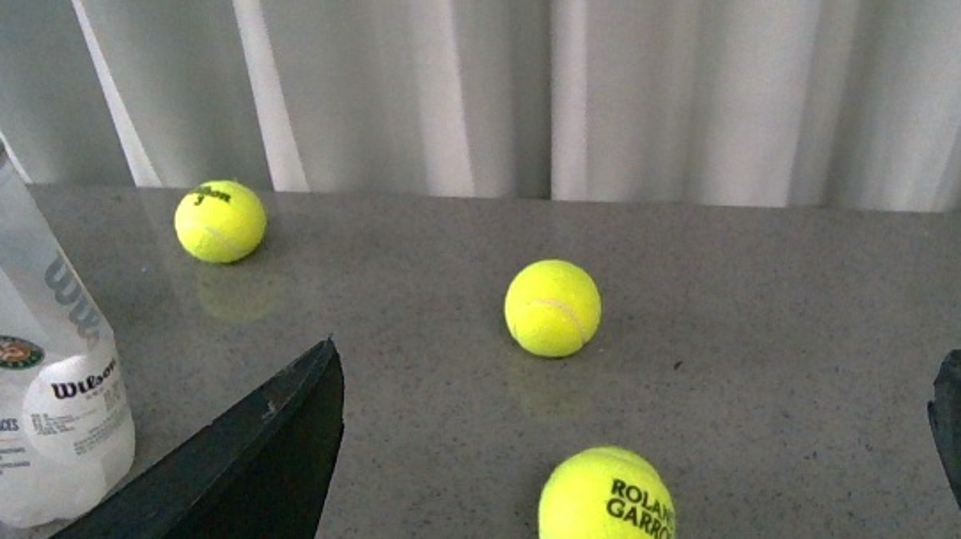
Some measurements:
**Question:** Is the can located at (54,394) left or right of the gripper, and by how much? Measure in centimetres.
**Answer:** left 26.0 centimetres

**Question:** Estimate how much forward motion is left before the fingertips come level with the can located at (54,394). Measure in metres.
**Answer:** 0.173 metres

